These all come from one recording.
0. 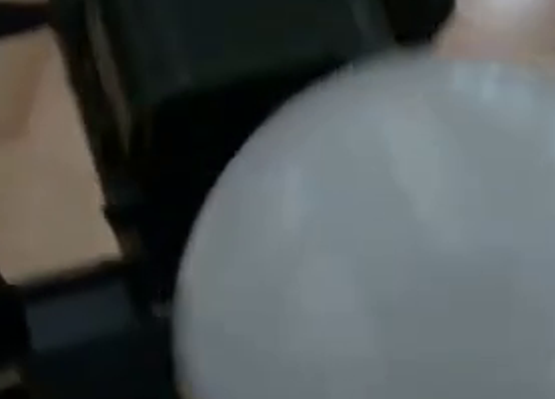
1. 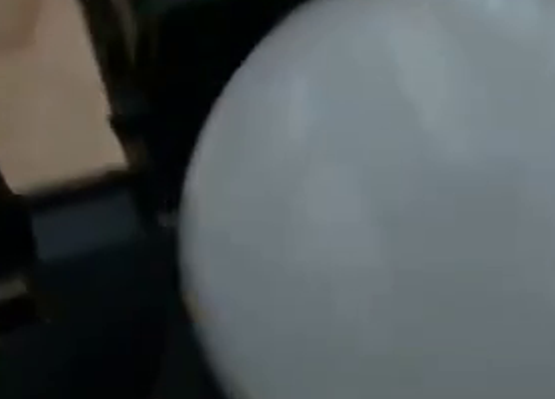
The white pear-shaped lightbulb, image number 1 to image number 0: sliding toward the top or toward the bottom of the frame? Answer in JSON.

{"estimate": "toward the bottom"}

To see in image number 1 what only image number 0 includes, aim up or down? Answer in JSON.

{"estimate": "up"}

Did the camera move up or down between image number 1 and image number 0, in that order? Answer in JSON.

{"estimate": "up"}

